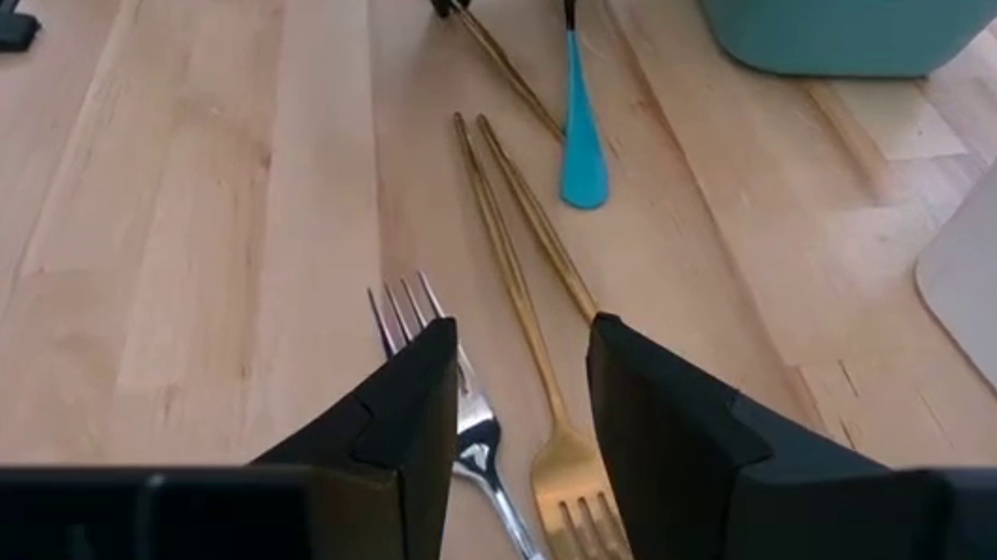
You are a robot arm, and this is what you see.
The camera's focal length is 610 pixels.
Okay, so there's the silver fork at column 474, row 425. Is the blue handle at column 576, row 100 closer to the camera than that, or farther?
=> farther
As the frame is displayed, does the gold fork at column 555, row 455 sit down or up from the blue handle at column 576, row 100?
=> down
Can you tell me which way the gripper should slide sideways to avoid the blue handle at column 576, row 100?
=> left
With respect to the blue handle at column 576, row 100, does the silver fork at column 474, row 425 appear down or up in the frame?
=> down
